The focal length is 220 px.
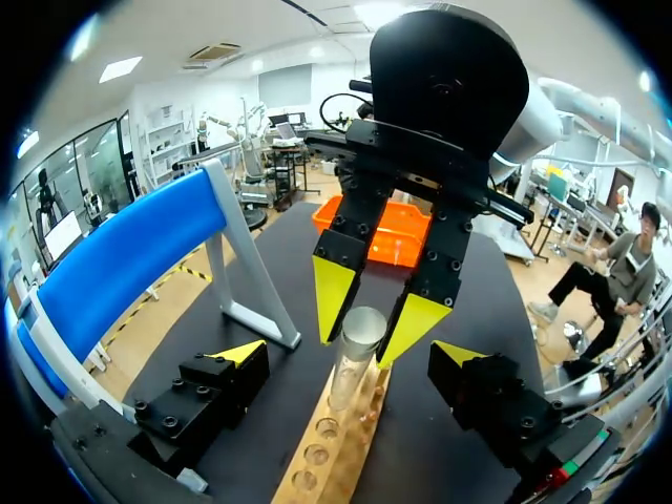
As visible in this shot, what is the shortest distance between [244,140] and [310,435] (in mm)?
2924

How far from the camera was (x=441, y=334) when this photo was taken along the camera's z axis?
34.5 cm

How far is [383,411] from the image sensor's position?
0.247 m

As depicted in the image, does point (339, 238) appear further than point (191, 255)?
No

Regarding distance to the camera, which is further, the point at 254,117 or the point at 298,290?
the point at 254,117

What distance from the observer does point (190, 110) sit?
9.651 ft

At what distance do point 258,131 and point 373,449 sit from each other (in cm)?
324.6

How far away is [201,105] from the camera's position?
311.2 cm

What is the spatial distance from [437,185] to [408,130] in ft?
0.110

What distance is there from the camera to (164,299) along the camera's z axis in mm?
1315

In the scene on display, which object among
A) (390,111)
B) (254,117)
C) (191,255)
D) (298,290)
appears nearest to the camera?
(390,111)

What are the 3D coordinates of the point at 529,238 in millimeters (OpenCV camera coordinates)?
(2497, -330, 2280)

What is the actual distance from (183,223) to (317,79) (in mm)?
5820

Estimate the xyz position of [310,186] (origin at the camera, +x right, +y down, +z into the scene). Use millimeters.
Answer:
(-531, -1118, 3094)

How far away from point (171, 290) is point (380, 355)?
1.954 meters

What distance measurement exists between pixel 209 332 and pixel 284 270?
207mm

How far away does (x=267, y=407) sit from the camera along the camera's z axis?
0.241 metres

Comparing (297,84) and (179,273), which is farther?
(297,84)

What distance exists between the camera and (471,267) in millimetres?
496

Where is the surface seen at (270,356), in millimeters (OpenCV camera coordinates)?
(-117, 143, 308)

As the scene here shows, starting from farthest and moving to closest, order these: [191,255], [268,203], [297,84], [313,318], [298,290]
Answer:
[297,84]
[268,203]
[191,255]
[298,290]
[313,318]

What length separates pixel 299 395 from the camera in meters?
0.262

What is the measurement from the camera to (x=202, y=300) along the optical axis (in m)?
0.382
